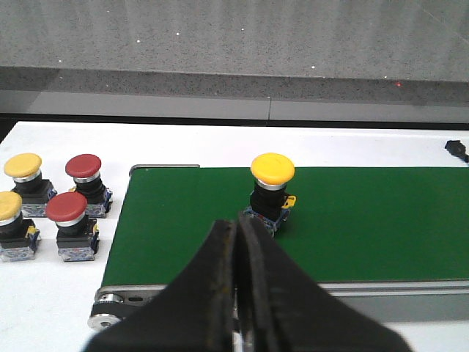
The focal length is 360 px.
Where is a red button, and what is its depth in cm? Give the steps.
Pixel: (82, 166)
Edge pixels: (66, 166), (100, 166)
Size in pixels = 100 - 66 = 34 px
Real size ≈ 3.6 cm
Distance from the camera = focal length · real size / size in pixels = 360 · 3.6 / 34 = 38.1 cm
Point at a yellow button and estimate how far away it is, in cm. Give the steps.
Pixel: (271, 168)
Edge pixels: (250, 168), (294, 168)
Size in pixels = 294 - 250 = 44 px
Real size ≈ 3.7 cm
Distance from the camera = focal length · real size / size in pixels = 360 · 3.7 / 44 = 30.3 cm
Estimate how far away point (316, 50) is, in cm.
61.6
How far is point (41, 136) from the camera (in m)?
0.564
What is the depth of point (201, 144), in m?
0.560
